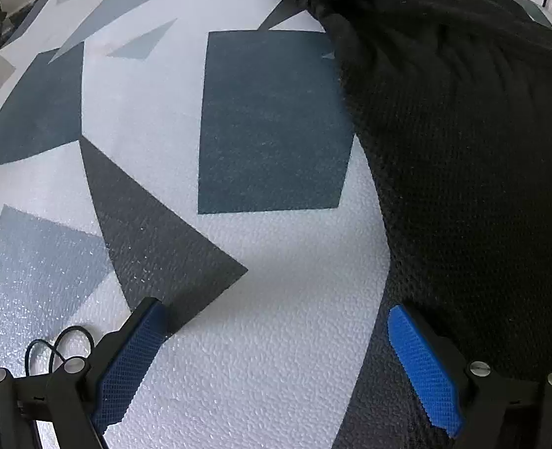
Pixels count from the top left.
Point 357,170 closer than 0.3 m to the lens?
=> yep
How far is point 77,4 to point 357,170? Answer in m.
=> approx. 0.343 m
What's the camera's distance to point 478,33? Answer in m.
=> approx. 0.175 m
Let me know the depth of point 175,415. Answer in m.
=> approx. 0.104 m
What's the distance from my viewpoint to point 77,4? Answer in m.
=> approx. 0.214 m
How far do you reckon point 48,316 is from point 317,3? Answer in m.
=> approx. 0.249 m
